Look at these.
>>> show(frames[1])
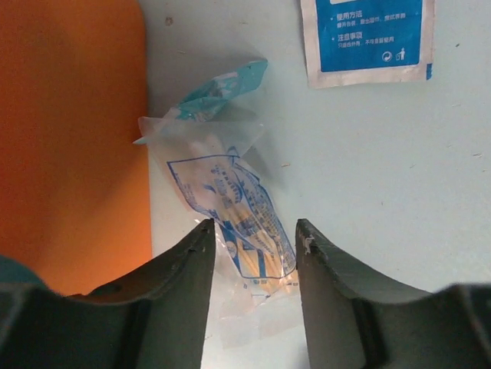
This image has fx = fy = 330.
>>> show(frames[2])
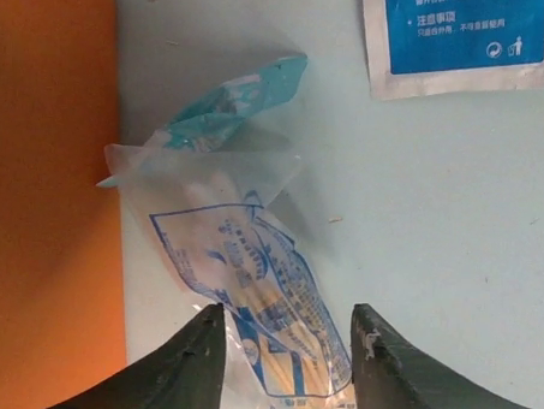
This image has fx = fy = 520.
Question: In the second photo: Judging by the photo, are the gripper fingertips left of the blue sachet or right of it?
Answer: left

